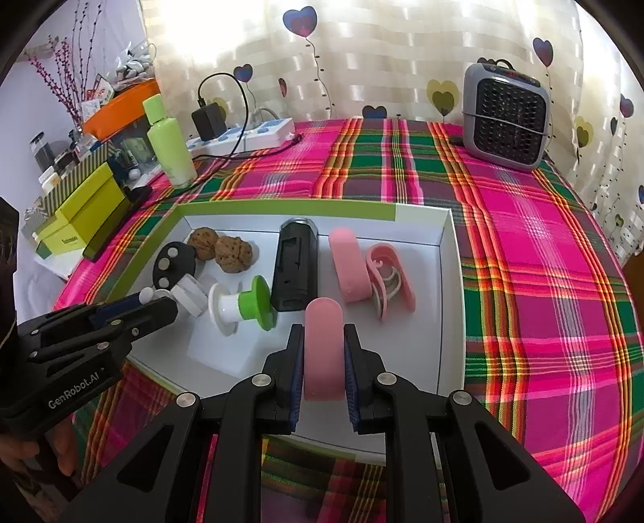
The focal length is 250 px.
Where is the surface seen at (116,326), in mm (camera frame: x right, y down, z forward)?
(-112, 31, 99)

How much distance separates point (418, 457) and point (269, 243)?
18.0 cm

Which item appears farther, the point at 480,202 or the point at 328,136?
the point at 328,136

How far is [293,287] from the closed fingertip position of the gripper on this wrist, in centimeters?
3.5

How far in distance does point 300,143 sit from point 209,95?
32.3 cm

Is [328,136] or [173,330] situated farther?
[328,136]

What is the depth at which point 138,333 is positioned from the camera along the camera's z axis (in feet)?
0.376

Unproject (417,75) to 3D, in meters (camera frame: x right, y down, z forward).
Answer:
(0.176, -0.352, 0.320)

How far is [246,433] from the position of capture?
0.175 feet

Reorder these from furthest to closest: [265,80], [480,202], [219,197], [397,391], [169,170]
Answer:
[265,80], [169,170], [219,197], [480,202], [397,391]

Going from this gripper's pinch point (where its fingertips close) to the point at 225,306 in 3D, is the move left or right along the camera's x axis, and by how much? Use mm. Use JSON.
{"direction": "left", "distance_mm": 55}

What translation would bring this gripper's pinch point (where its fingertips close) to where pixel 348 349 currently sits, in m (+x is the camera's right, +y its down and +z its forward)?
(0.010, -0.005, -0.034)

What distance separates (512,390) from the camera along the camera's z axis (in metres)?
0.096

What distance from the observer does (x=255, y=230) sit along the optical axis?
0.683 feet

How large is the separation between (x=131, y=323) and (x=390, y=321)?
0.511ft

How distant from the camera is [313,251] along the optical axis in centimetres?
16.6

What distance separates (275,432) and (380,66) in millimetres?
495

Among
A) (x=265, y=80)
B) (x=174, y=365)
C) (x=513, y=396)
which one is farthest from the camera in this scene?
(x=265, y=80)

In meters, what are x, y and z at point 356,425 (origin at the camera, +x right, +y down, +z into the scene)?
(0.011, 0.049, 0.066)

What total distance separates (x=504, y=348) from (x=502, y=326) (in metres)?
0.016

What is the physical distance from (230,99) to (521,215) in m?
0.578

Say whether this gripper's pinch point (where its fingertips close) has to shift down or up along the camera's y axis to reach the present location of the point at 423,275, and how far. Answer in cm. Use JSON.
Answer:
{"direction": "up", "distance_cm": 3.3}

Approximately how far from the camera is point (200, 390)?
12.9 cm

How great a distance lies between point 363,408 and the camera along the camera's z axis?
6.8 cm

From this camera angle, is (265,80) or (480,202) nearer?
(480,202)

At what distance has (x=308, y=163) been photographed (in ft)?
0.938

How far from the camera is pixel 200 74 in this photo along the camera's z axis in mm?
380
